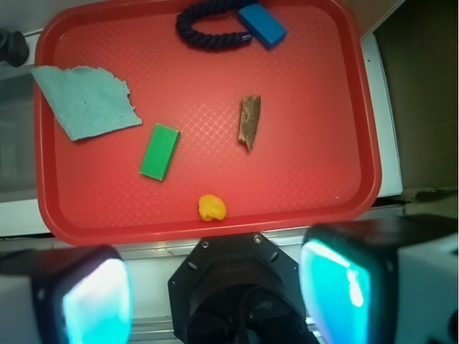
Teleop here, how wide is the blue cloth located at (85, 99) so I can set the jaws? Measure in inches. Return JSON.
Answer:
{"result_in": 4}
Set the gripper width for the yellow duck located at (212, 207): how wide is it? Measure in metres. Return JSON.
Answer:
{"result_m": 0.03}
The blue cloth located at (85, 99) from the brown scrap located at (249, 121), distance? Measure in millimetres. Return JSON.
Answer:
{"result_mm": 196}
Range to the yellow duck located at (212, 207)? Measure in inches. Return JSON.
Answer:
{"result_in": 10}
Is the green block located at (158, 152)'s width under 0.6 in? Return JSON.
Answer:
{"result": false}
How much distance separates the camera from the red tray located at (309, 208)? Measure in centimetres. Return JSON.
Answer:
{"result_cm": 28}
